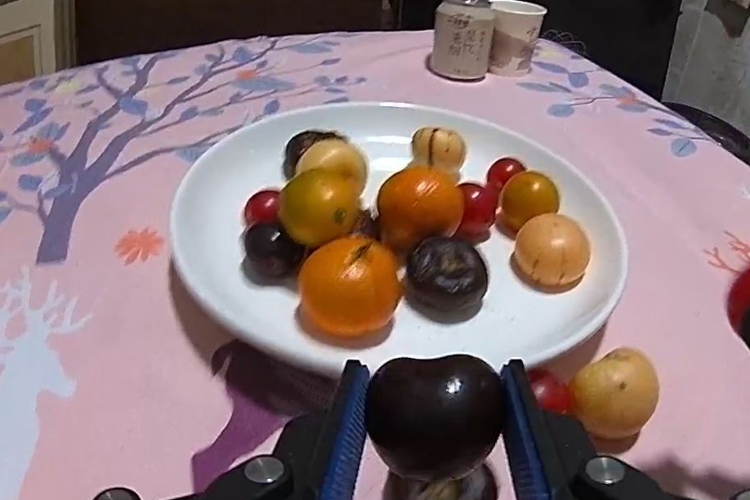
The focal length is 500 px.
Query: Estimate the camera's range to the orange at column 350, row 291. Give it in centimetres.
Result: From the viewpoint of this photo, the orange at column 350, row 291 is 20.9 centimeters away.
Query: The orange at column 350, row 291: how wide, in centimetres?
Result: For the orange at column 350, row 291, the width is 4.3 centimeters.
Query: Compare the dark purple-brown fruit at column 437, row 416 with the white plate at column 528, row 324: which one is closer to the camera?
Result: Of the dark purple-brown fruit at column 437, row 416 and the white plate at column 528, row 324, the lower depth value goes to the dark purple-brown fruit.
